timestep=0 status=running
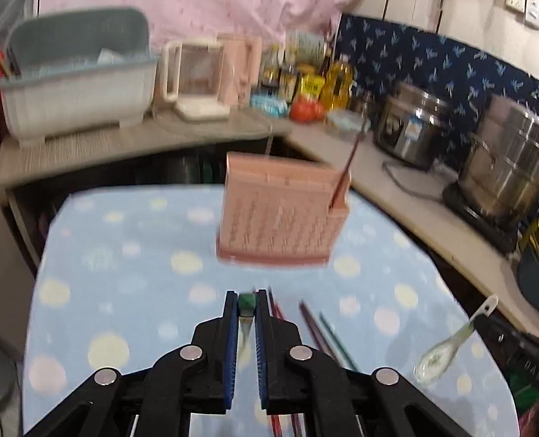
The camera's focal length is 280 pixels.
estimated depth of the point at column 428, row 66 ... 89cm
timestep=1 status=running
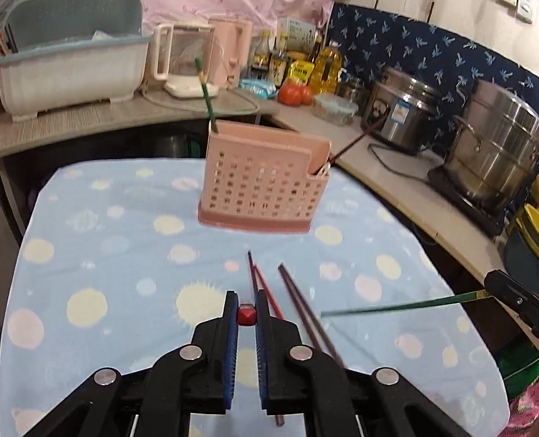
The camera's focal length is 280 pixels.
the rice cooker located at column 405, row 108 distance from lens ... 79cm
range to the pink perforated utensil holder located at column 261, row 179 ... 39cm
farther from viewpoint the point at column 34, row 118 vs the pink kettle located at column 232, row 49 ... The pink kettle located at column 232, row 49
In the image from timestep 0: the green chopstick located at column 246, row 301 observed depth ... 12cm
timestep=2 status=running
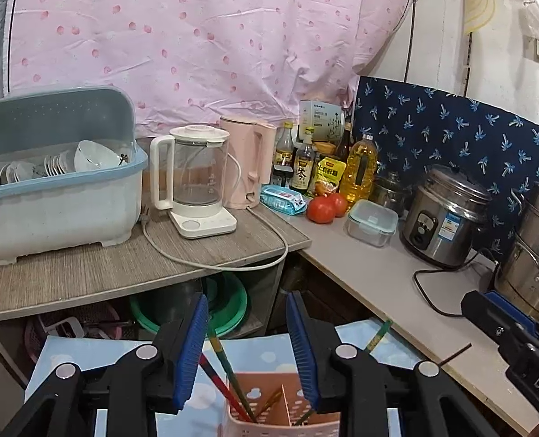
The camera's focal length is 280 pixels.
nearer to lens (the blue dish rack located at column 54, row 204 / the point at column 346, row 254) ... The blue dish rack located at column 54, row 204
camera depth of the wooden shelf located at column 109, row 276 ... 44cm
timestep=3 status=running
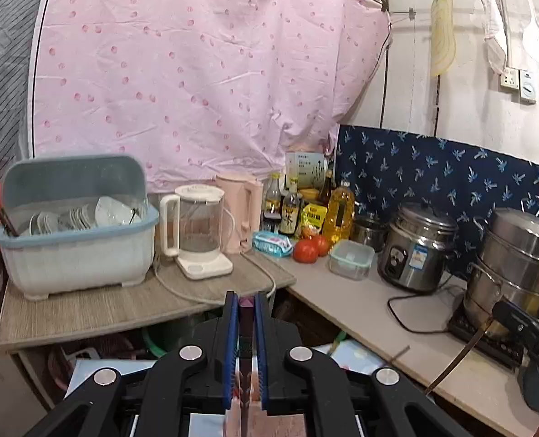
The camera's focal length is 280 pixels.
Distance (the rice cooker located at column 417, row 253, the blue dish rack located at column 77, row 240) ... 93cm
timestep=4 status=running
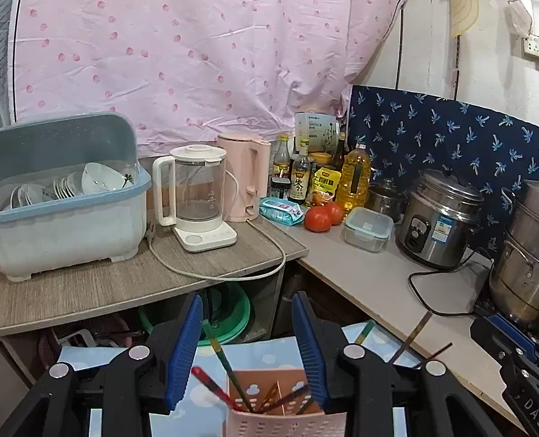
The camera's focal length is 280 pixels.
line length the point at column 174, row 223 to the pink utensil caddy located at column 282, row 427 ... 54cm
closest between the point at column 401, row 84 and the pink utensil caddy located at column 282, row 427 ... The pink utensil caddy located at column 282, row 427
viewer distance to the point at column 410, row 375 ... 7cm
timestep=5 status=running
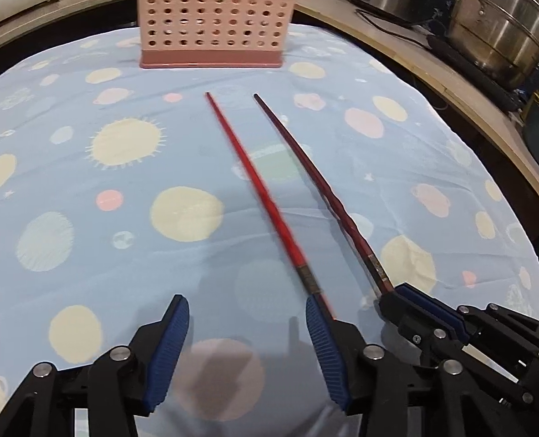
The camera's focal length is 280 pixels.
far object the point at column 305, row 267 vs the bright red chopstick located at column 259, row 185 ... The bright red chopstick located at column 259, row 185
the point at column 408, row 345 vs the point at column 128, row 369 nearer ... The point at column 128, row 369
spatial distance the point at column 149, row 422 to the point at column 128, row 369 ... 7cm
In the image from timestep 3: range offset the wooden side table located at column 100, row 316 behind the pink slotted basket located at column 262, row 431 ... 17cm
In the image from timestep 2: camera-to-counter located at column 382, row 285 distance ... 62cm
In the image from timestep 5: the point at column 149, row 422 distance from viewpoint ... 11cm
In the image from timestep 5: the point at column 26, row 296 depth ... 12cm
